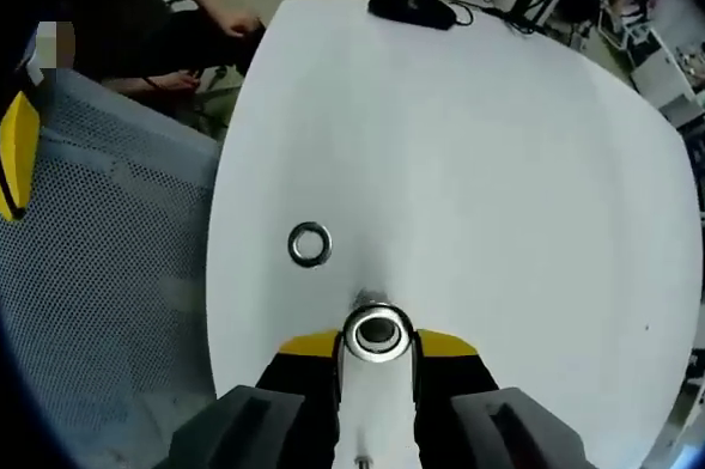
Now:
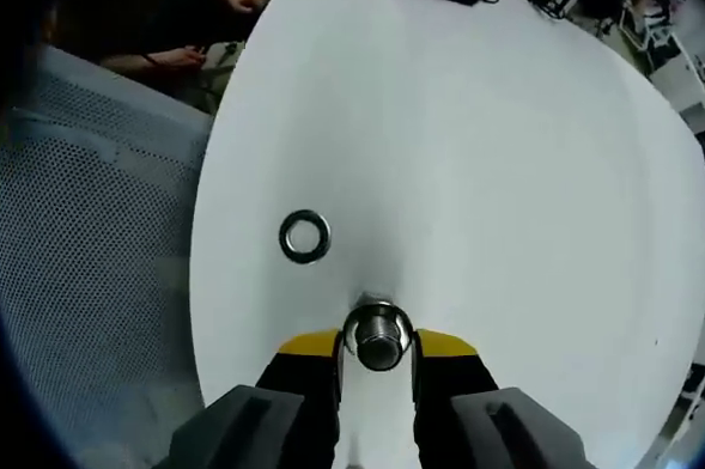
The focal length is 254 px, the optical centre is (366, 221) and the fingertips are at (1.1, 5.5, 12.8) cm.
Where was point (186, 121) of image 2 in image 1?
[194, 143]
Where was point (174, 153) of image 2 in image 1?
[185, 174]
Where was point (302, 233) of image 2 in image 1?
[308, 242]
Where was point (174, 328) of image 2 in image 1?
[188, 338]
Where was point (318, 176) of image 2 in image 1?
[319, 192]
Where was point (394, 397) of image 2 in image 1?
[395, 395]
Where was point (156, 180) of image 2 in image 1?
[170, 199]
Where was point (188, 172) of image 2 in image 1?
[201, 192]
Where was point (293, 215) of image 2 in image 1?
[299, 227]
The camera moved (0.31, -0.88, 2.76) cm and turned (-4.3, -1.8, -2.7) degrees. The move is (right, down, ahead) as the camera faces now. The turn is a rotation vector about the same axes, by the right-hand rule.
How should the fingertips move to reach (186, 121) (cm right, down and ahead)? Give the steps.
Same point in image 1: (194, 143)
Lens distortion: too large to triangulate
Depth ≈ 16.1 cm
Right of the camera ≈ -15.3 cm
Down from the camera ≈ -8.5 cm
From the fingertips = (right, down, depth) - fingertips = (-15.3, -8.5, 16.1) - (1.1, 5.5, 12.8) = (-16.4, -14.0, 3.3) cm
Between the fingers? no
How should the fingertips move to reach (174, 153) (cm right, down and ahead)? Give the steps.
Same point in image 1: (185, 174)
Lens distortion: too large to triangulate
Depth ≈ 16.2 cm
Right of the camera ≈ -16.3 cm
Down from the camera ≈ -5.7 cm
From the fingertips = (right, down, depth) - fingertips = (-16.3, -5.7, 16.2) - (1.1, 5.5, 12.8) = (-17.4, -11.2, 3.4) cm
Between the fingers? no
